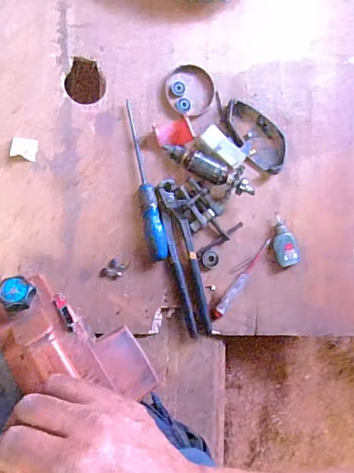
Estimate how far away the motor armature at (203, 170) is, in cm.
59.5
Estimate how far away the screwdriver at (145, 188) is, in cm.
58.3
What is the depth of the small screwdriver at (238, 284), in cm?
60.9
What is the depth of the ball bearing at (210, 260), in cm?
59.9
